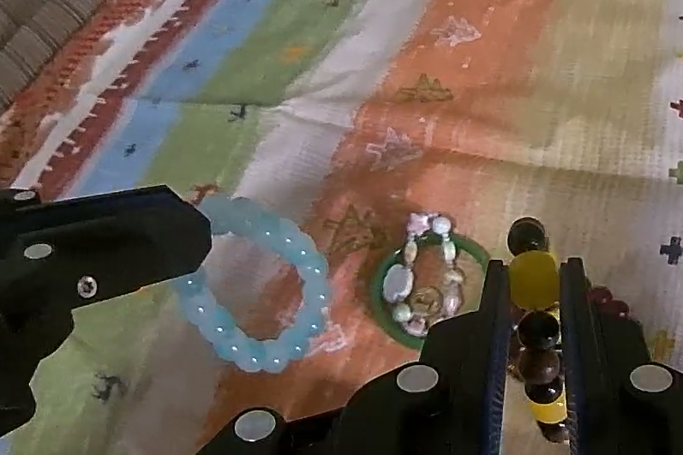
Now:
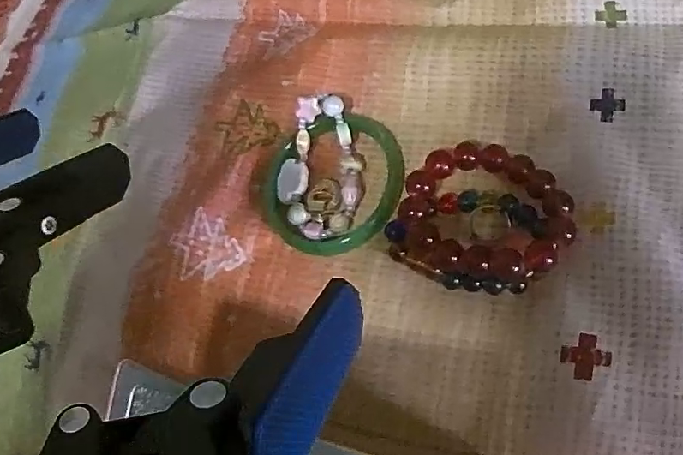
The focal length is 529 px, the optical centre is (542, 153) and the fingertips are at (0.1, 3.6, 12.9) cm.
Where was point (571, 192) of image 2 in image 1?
[640, 321]
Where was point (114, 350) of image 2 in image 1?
[204, 405]
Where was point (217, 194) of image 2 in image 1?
[323, 283]
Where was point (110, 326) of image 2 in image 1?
[200, 383]
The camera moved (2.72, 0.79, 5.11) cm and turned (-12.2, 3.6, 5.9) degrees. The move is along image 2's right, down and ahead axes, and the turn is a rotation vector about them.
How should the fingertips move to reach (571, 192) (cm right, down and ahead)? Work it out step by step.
Same point in image 1: (640, 321)
Lens distortion: too large to triangulate
Depth by eye ≈ 22.7 cm
Right of the camera = (x - centre x) * depth / focal length = (571 - 542) * 22.7 / 529 = 1.2 cm
Down from the camera = (y - centre y) * depth / focal length = (192 - 153) * 22.7 / 529 = 1.7 cm
From the fingertips = (right, down, depth) - fingertips = (1.2, 1.7, 22.7) - (0.1, 3.6, 12.9) = (1.1, -1.9, 9.8) cm
If I closed now, would that point be between the fingertips? no
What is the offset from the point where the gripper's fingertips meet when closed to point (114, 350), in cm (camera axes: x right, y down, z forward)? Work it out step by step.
Same point in image 1: (204, 405)
Lens distortion: too large to triangulate
Depth by eye ≈ 19.2 cm
Right of the camera ≈ -22.2 cm
Down from the camera ≈ 10.2 cm
From the fingertips = (right, down, depth) - fingertips = (-22.2, 10.2, 19.2) - (0.1, 3.6, 12.9) = (-22.3, 6.6, 6.3) cm
If I closed now, would that point be between the fingertips? no
